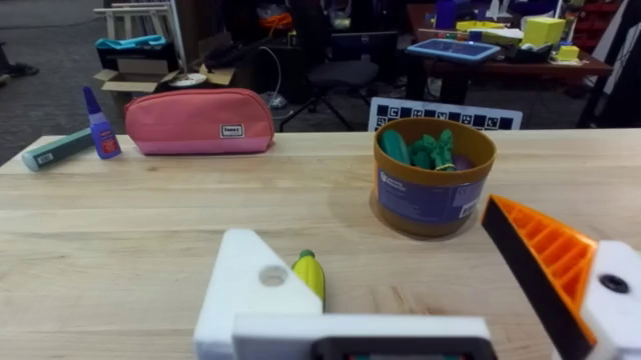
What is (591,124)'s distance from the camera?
8.025 ft

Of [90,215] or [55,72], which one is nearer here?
[90,215]

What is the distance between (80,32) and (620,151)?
7.201 m

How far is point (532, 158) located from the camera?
58.4cm

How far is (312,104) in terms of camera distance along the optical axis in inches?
121.01

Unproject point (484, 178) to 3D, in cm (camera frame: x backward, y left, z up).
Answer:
(-39.0, -17.8, 0.6)

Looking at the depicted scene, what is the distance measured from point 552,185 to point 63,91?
4411 mm

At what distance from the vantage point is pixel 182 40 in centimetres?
332.0

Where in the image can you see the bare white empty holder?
(250, 290)

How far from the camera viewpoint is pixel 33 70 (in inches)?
164.23

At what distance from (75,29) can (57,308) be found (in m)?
7.278

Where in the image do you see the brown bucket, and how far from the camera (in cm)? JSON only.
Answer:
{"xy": [432, 180], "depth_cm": 37.5}

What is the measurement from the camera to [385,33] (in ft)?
10.563

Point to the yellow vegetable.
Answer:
[311, 275]

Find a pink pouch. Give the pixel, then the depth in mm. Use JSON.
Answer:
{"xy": [198, 122], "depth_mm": 601}

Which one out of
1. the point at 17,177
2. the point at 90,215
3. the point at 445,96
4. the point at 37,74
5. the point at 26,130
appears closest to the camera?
the point at 90,215

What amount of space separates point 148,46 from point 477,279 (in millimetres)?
3406

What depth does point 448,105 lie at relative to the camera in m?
1.585

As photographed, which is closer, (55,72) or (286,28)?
(286,28)

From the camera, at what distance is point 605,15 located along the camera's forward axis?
3.305 metres

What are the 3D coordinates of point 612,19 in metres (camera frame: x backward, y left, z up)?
(-3.236, -2.613, 1.458)
